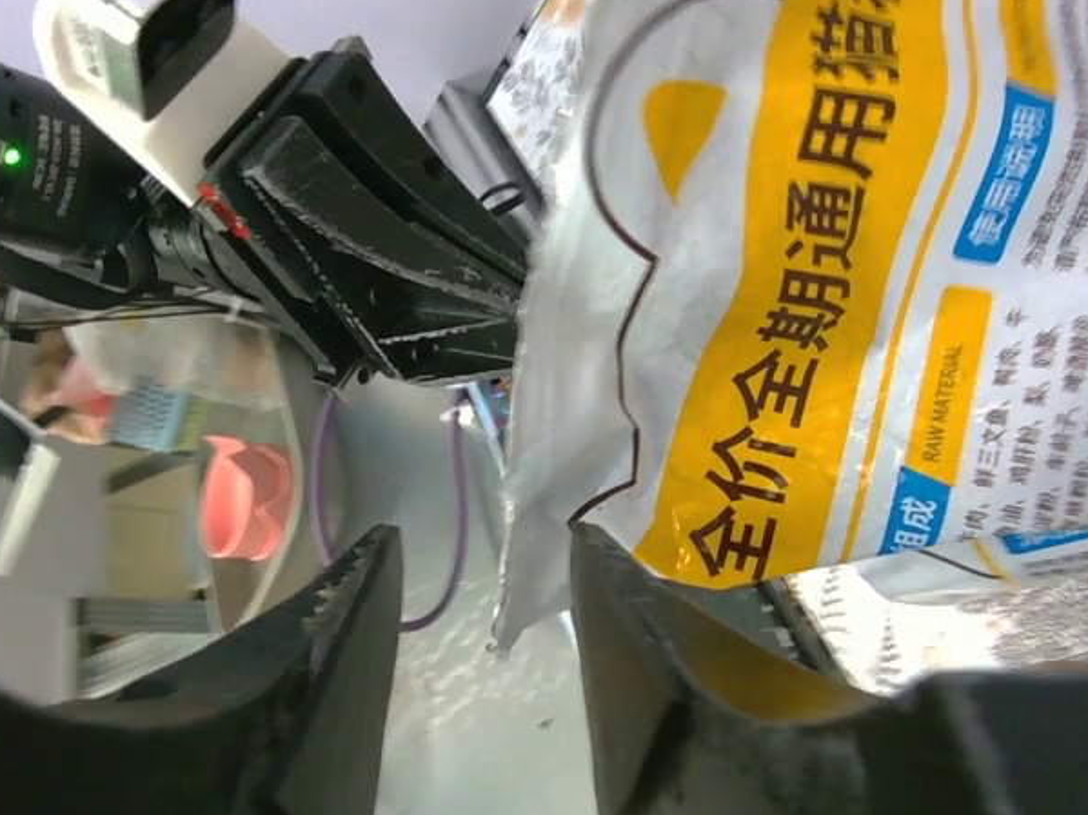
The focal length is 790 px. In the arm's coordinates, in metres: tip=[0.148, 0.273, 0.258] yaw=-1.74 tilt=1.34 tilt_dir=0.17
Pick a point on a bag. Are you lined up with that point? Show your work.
Bag: pixel (892, 278)
Spot straight below the gripper: (549, 541)
Offset right in the picture ≈ 0.055 m
Offset up in the picture ≈ 0.047 m
Picture right, in the arm's axes = (cos(yaw), sin(yaw)) = (cos(-1.74), sin(-1.74)) = (-0.168, -0.986)
Picture up, in the arm's axes = (-sin(yaw), cos(yaw)) = (0.986, -0.168)
Move = offset right × picture right + offset up × picture up = 0.055 × (-0.168, -0.986) + 0.047 × (0.986, -0.168) = (0.037, -0.062) m
Target = tip + move = (0.148, 0.273) + (0.037, -0.062) = (0.185, 0.211) m
Distance to move = √(0.037² + (-0.062)²) = 0.072 m
Lined up (within 0.02 m)? 0.072 ≥ 0.02, so no
